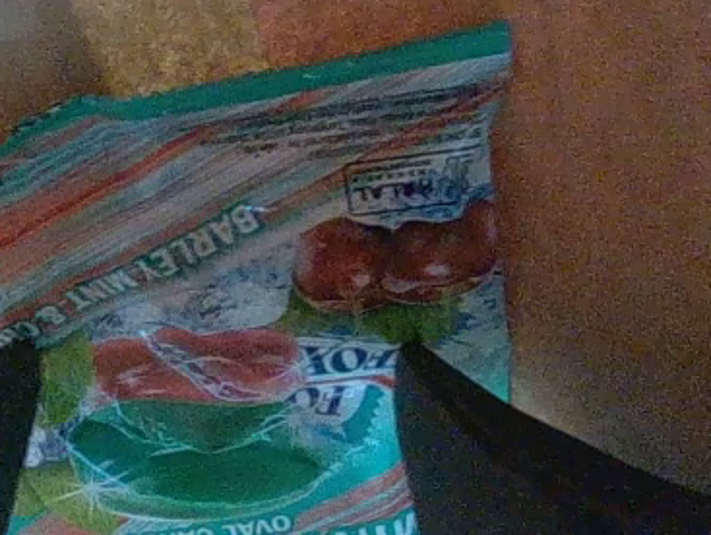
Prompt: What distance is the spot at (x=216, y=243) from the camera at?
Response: 5.2 inches.

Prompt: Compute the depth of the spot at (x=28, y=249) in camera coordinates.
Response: 5.1 inches.

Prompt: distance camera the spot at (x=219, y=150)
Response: 4.8 inches.

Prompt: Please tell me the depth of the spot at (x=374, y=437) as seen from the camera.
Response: 5.8 inches.

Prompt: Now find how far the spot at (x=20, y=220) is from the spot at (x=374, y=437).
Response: 3.1 inches.

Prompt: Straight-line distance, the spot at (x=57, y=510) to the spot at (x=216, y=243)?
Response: 2.8 inches.

